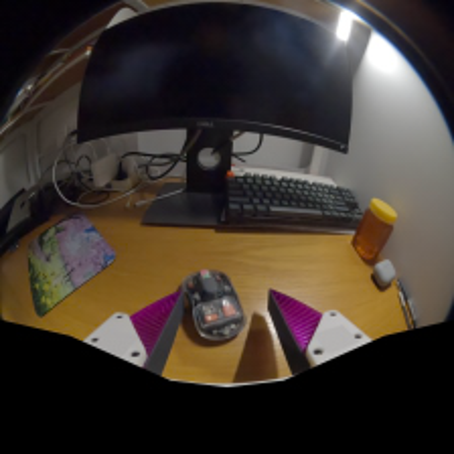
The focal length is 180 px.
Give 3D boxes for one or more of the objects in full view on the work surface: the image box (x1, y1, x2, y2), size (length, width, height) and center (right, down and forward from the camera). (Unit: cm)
1. transparent computer mouse: [182, 270, 245, 340]; [8.6, 5.4, 3.8]; [-1.6, 8.9, 18.9] cm

